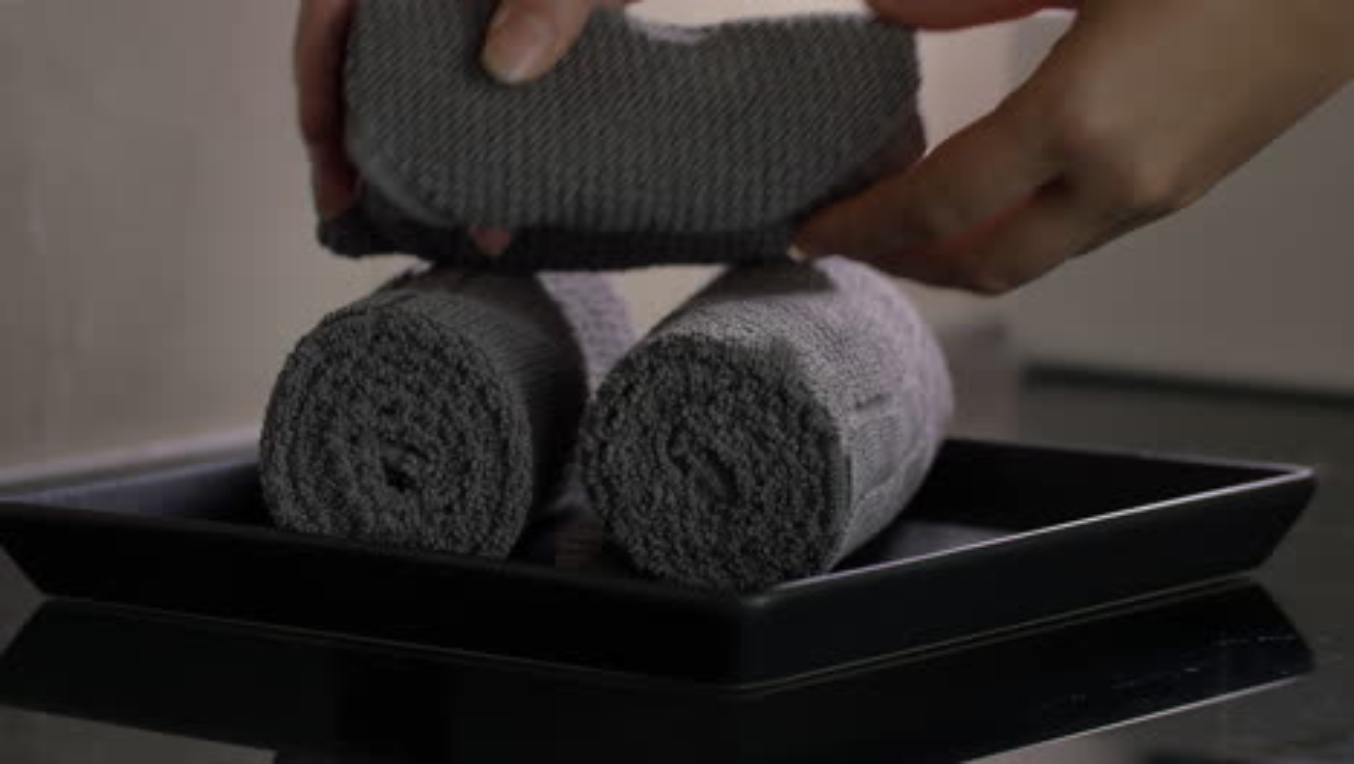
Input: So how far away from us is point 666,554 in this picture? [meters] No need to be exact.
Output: 0.82
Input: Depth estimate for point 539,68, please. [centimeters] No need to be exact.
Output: 86
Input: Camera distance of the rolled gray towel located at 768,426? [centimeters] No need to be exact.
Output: 81
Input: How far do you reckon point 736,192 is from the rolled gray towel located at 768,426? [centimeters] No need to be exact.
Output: 9
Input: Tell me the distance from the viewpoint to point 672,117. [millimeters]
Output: 862
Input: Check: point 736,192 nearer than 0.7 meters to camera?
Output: nope
